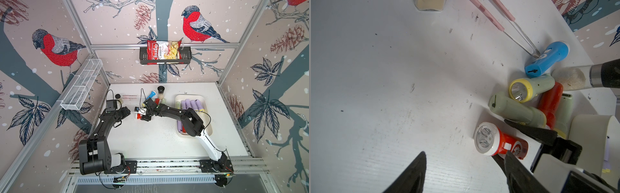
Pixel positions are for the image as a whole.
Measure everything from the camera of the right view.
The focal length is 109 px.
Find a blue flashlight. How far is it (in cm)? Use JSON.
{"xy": [548, 61], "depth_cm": 24.0}
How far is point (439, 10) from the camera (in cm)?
17.0
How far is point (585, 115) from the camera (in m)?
0.34
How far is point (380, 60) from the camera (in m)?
0.14
